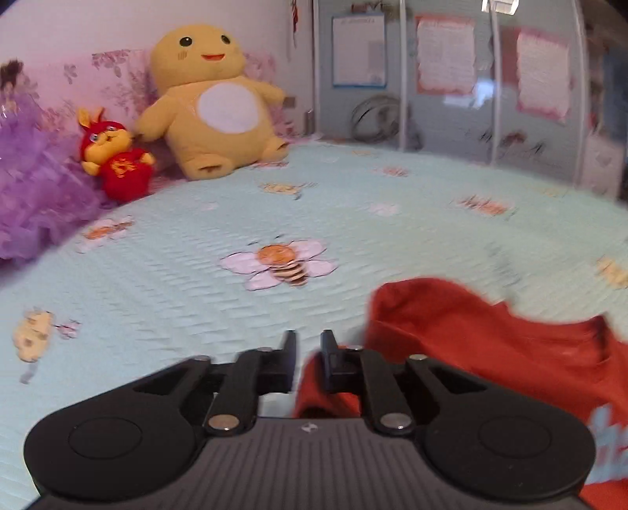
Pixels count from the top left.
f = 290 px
1. Report the depth value at the spot at (526, 195). Give it in inches. Roughly is fine. Answer in a sentence.
Relative to the camera, the spot at (526, 195) sits at a depth of 26 inches.
2. Report the depth value at the spot at (267, 273). Give it in inches. Roughly is fine. Answer in a sentence.
Relative to the camera, the spot at (267, 273) sits at a depth of 14 inches.
3. Report the depth value at the spot at (66, 357). Give it in inches. Roughly is fine. Answer in a sentence.
Relative to the camera, the spot at (66, 357) sits at a depth of 9 inches.
